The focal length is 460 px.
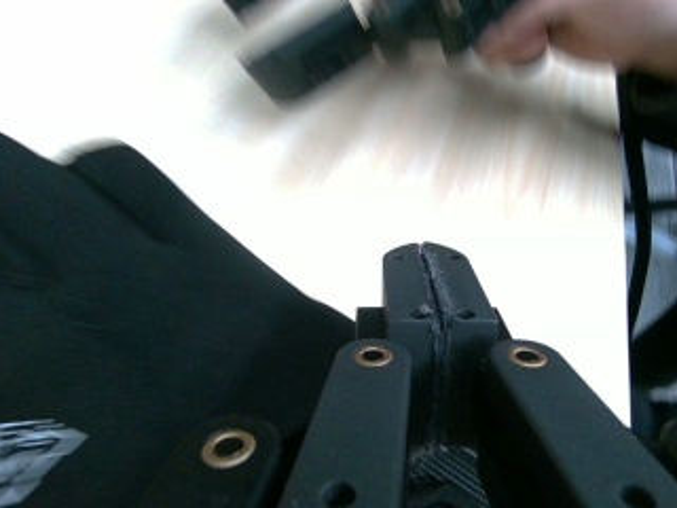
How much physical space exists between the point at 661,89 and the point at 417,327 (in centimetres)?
23.5

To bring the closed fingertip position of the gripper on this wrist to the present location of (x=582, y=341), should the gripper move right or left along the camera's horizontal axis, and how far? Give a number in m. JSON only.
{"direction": "right", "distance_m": 0.084}

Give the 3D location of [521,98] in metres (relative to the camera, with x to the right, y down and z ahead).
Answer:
(0.111, -0.094, 0.269)

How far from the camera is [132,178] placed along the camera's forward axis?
0.16 metres

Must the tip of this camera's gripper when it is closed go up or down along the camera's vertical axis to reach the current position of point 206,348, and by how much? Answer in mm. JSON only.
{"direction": "down", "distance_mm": 19}

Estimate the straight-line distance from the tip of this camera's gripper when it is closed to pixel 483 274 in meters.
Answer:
0.09

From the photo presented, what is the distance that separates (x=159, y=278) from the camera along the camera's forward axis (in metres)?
0.15

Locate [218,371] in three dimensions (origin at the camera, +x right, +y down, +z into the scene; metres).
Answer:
(-0.032, 0.032, 0.129)

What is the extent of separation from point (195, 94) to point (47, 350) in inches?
4.73

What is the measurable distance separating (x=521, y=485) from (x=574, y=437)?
0.01 m

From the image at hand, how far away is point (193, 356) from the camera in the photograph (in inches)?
5.06

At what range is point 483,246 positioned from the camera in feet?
0.65

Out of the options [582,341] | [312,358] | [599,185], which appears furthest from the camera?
[599,185]

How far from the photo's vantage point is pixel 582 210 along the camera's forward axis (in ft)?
0.76

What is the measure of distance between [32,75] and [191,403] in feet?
0.45

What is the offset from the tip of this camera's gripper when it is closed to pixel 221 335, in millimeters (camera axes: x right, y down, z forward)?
(-54, 16, 24)

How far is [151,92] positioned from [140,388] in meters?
0.12

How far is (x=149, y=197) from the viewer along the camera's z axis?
0.16 meters

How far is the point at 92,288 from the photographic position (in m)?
0.13

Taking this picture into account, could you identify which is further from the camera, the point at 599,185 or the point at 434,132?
the point at 599,185

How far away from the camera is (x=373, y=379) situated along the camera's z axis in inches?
2.59

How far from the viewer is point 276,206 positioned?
0.582 feet

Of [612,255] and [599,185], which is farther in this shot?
[599,185]

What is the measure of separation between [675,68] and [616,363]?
0.15 metres

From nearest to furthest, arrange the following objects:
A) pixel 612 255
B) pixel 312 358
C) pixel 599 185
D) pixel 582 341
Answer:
pixel 312 358, pixel 582 341, pixel 612 255, pixel 599 185

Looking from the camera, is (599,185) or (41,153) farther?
(599,185)

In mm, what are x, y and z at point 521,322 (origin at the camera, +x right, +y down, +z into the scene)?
(75, 28, 183)
